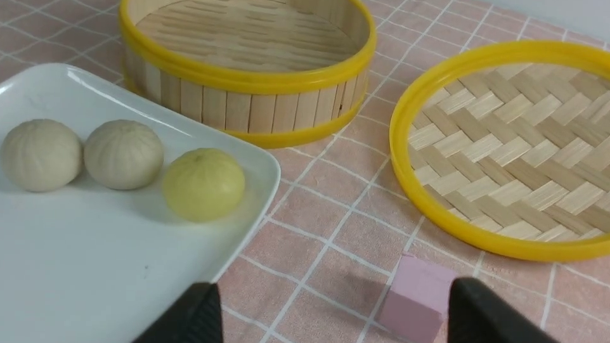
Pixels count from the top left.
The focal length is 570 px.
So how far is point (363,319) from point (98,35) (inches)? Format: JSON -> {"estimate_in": 15.4}
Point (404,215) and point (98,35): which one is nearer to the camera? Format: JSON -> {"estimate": "point (404,215)"}
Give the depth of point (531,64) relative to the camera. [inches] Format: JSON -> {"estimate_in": 20.5}
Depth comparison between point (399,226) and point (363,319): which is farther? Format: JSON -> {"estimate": "point (399,226)"}
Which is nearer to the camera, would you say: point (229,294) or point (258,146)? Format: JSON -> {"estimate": "point (229,294)"}
